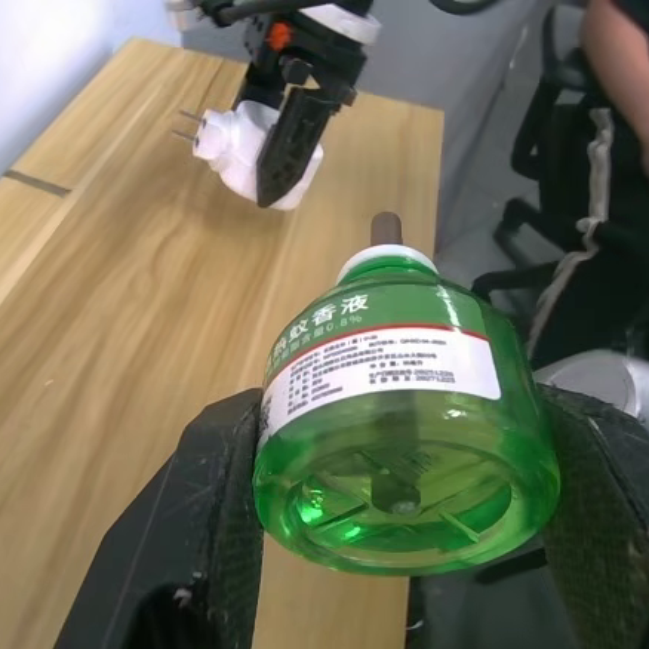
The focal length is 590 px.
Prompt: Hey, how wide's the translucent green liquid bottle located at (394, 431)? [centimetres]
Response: About 4.8 cm.

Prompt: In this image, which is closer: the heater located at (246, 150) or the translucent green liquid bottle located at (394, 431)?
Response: The translucent green liquid bottle is closest.

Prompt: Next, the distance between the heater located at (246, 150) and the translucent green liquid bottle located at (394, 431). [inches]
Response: roughly 11.6 in

